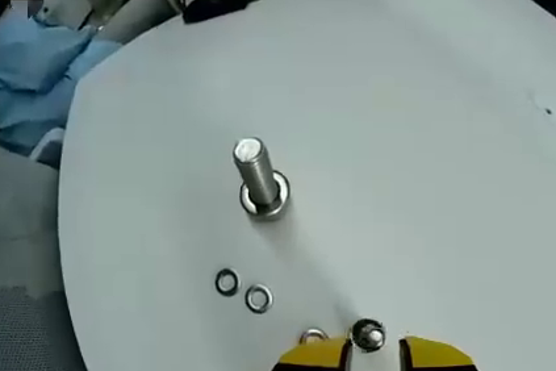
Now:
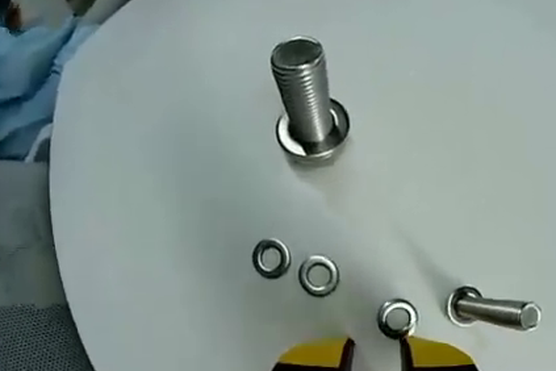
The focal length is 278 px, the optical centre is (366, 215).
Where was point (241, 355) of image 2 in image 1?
[199, 350]
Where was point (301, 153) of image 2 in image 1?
[254, 211]
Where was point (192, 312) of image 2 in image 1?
[168, 314]
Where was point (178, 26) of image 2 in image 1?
[178, 80]
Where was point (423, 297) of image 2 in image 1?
[333, 324]
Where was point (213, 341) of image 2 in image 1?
[181, 337]
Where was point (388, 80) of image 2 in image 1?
[330, 157]
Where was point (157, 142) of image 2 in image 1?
[154, 183]
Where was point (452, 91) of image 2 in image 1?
[380, 167]
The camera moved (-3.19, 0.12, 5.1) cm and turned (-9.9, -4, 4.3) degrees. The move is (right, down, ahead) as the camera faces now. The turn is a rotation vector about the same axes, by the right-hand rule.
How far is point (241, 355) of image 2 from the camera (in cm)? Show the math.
In image 1: (199, 350)
Lens distortion: too large to triangulate
Depth ≈ 11.5 cm
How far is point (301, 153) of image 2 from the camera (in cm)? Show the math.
In image 1: (254, 211)
Lens distortion: too large to triangulate
Depth ≈ 12.7 cm
